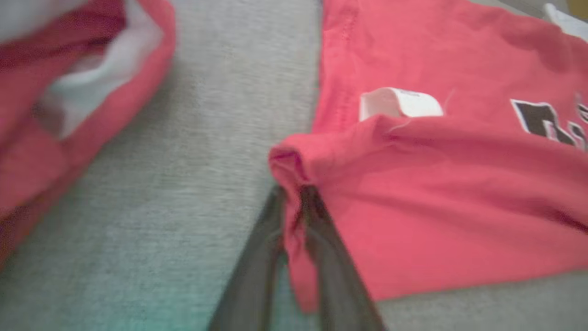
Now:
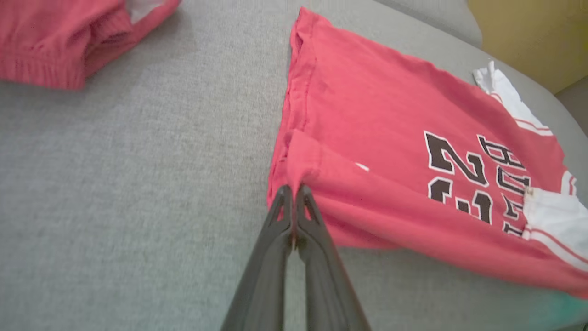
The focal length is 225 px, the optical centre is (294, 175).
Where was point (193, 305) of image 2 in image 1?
out of view
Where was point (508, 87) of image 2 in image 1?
out of view
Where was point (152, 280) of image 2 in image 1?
out of view
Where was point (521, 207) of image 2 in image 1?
out of view
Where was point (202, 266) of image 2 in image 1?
out of view
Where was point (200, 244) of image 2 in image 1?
out of view
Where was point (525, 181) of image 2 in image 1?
out of view
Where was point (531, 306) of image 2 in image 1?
out of view
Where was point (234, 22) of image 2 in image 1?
[270, 72]
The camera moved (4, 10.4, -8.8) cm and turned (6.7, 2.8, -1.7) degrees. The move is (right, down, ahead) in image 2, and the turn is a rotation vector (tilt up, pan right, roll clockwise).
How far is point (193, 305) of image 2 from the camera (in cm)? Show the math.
Match in image 1: out of view, so can't triangulate
Depth ≈ 12.7 cm
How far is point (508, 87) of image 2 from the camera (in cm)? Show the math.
Match in image 1: out of view, so can't triangulate
Depth ≈ 32.6 cm
